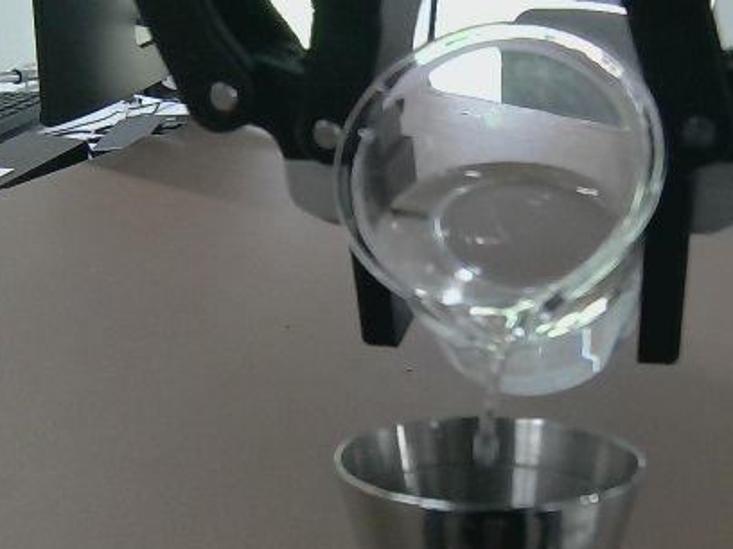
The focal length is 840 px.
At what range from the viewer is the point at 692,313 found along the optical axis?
634mm

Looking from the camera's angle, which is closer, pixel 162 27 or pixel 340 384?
pixel 162 27

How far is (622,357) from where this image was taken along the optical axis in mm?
561

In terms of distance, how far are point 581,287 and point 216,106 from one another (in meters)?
0.071

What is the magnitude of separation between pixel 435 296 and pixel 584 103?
0.037 metres

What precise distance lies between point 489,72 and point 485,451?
6.6cm

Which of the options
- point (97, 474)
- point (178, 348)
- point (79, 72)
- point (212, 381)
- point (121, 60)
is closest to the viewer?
point (97, 474)

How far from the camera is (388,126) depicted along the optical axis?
132 millimetres

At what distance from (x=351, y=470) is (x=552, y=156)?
0.191 feet

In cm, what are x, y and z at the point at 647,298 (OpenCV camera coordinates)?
(5.0, 0.4, 14.6)

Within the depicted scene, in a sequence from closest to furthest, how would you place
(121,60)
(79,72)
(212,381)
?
(212,381) < (79,72) < (121,60)

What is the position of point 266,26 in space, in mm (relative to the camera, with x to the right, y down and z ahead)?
(-18, -45, 155)

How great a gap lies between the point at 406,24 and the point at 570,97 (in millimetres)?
33

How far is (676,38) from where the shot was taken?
0.122 meters

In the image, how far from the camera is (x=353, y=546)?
0.386 m

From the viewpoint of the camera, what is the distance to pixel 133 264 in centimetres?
65.7

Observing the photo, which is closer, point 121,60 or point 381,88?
point 381,88

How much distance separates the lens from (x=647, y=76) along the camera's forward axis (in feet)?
0.410

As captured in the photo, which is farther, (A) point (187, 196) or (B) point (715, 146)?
(A) point (187, 196)

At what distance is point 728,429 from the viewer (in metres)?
0.489

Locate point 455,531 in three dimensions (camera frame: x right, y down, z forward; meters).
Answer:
(0.012, 0.035, 0.110)

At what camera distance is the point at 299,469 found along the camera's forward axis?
1.432 feet

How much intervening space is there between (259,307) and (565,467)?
47.2 cm
